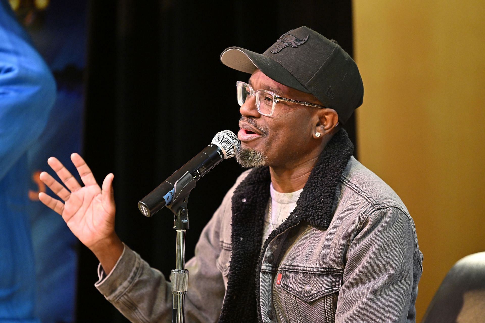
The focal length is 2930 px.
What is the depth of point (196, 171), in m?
5.402
